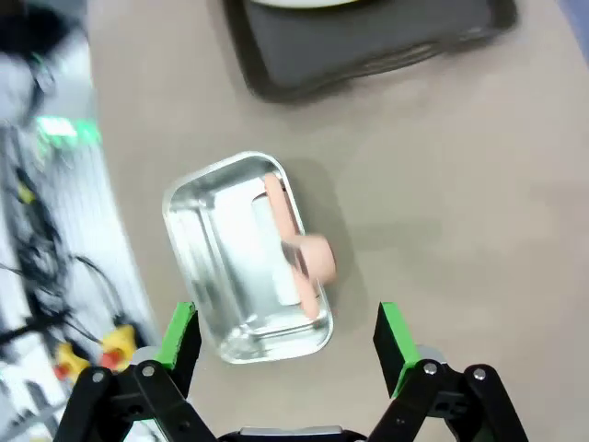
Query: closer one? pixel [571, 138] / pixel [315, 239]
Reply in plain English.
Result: In the comparison between pixel [571, 138] and pixel [315, 239], the closer to the camera is pixel [315, 239].
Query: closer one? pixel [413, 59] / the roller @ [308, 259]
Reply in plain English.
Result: In the comparison between pixel [413, 59] and the roller @ [308, 259], the closer to the camera is the roller @ [308, 259].
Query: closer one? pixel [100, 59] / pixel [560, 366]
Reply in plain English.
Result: In the comparison between pixel [100, 59] and pixel [560, 366], the closer to the camera is pixel [560, 366].
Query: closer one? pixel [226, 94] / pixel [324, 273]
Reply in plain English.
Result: In the comparison between pixel [226, 94] and pixel [324, 273], the closer to the camera is pixel [324, 273].
